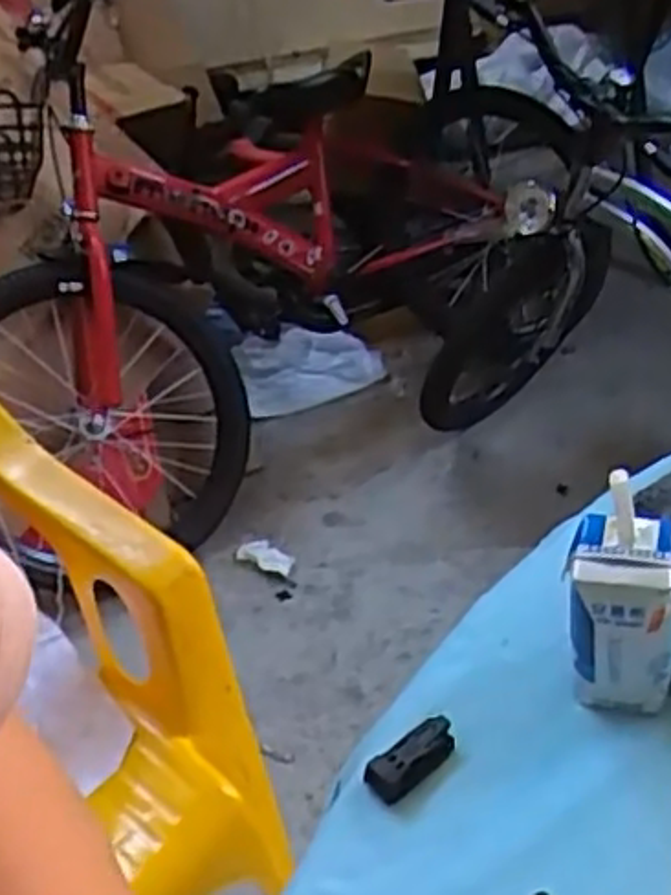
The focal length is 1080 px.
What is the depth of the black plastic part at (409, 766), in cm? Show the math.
Edge pixels: (366, 784), (450, 722)
True size: about 5.2 cm
Apparent size = sqrt((450 - 366)^2 + (784 - 722)^2) = 104 px
Distance from the camera = focal length * true size / apparent size = 1080 * 5.2 / 104 = 54.0 cm
